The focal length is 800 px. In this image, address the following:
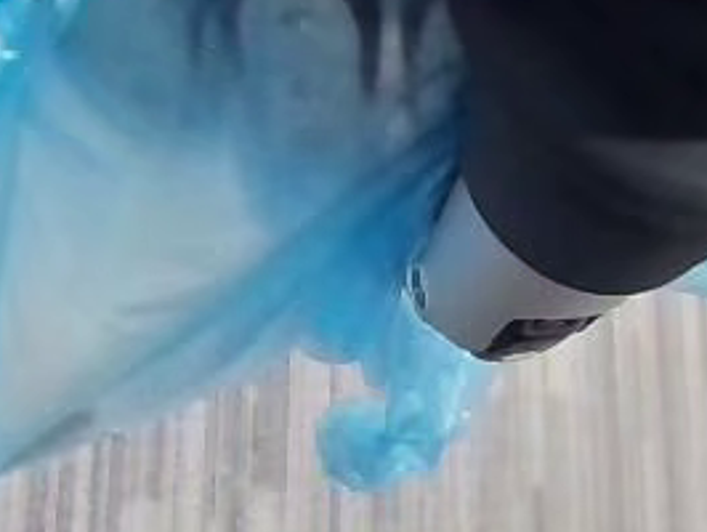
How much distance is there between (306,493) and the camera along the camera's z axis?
28.71 inches

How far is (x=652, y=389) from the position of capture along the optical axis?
1.010 meters

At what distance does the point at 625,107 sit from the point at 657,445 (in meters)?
1.042

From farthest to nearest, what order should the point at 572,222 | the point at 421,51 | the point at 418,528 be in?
the point at 418,528, the point at 421,51, the point at 572,222

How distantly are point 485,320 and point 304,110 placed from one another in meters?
0.039

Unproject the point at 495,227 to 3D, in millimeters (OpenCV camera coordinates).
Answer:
(17, -5, 93)

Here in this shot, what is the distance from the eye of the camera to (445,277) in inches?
4.45

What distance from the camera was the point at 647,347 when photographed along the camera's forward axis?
101.0 centimetres

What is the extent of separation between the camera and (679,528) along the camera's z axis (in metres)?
1.014

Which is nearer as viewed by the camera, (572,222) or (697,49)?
(697,49)

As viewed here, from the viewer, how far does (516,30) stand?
0.067 metres

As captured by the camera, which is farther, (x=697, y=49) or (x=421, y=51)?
(x=421, y=51)

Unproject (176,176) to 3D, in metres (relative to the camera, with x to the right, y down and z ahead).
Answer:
(-0.025, -0.013, 0.123)

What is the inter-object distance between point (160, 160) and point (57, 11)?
0.024 meters

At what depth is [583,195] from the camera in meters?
0.076

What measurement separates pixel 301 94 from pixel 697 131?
0.061 metres

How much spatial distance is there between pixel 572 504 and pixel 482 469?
14.8 cm

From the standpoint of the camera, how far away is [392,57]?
0.343ft

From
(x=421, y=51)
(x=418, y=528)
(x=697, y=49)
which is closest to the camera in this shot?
(x=697, y=49)

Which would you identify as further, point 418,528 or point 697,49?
point 418,528

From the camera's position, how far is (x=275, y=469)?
2.340ft

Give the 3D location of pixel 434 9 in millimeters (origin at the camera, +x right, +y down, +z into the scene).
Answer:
(10, -32, 98)

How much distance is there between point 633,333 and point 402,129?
96.0 centimetres
